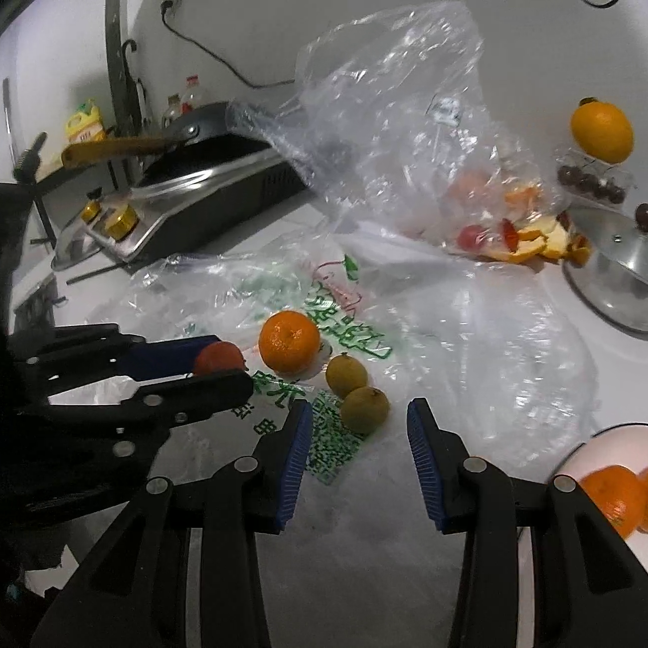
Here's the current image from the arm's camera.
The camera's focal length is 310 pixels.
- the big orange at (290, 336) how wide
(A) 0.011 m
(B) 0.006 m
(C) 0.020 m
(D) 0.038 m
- D
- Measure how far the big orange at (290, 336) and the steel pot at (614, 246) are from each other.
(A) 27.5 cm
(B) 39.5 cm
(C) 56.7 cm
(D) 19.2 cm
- A
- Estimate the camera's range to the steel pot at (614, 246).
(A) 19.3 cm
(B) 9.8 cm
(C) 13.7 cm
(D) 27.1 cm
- A
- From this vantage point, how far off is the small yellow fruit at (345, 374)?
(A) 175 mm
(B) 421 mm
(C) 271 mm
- A
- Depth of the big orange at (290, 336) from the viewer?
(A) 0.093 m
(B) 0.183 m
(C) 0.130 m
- B
